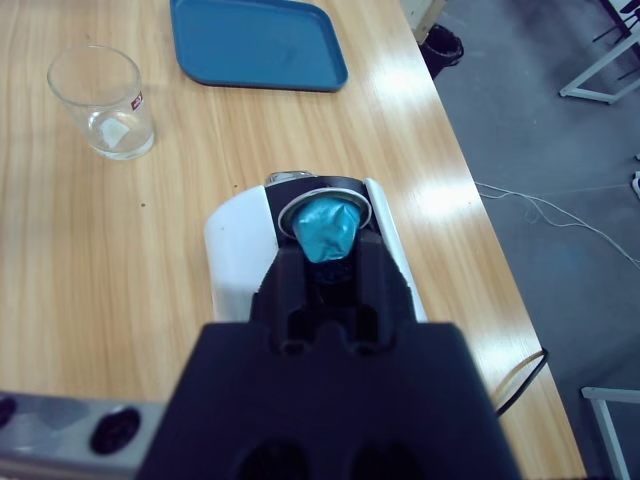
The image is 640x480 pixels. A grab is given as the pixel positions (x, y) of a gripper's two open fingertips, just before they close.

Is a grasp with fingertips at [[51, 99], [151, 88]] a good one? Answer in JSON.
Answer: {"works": true}

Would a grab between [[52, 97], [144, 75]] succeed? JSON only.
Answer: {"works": true}

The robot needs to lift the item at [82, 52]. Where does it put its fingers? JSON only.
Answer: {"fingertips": [[50, 103], [150, 81]]}

